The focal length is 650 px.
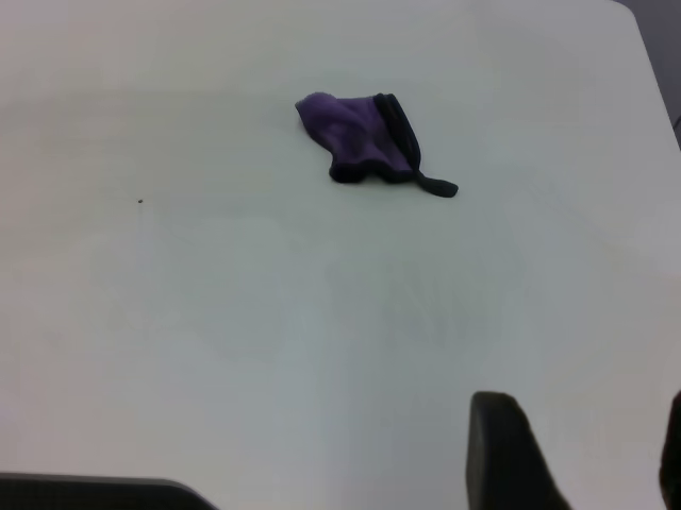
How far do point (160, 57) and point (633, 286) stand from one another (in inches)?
20.02

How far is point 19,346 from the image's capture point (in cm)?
50.3

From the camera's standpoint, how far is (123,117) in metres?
0.63

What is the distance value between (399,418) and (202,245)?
0.724 ft

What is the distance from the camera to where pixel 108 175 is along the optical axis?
1.948ft

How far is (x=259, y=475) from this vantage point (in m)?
0.46

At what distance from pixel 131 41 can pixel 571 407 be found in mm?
556

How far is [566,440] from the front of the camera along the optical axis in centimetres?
48.1

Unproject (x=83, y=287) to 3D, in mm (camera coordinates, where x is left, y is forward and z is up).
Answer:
(205, 532, -22)

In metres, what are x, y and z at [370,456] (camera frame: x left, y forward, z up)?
(-0.026, 0.468, -0.142)

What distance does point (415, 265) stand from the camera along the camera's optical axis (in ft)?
1.83

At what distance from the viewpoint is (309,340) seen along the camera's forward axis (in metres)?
0.52

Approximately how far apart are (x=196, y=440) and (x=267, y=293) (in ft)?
0.43

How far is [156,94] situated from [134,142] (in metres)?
0.07

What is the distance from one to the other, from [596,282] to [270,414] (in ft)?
0.97

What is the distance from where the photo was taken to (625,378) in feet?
1.67

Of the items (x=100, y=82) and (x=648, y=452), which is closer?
(x=648, y=452)

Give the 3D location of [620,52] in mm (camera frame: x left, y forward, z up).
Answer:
(-311, 710, 227)

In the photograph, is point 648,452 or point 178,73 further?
point 178,73

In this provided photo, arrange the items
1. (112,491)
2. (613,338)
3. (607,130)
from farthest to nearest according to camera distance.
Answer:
1. (607,130)
2. (613,338)
3. (112,491)

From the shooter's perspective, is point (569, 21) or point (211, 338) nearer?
point (211, 338)

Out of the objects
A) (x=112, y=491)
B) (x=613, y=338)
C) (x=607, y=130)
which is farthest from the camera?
(x=607, y=130)

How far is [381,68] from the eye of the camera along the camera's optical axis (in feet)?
2.24
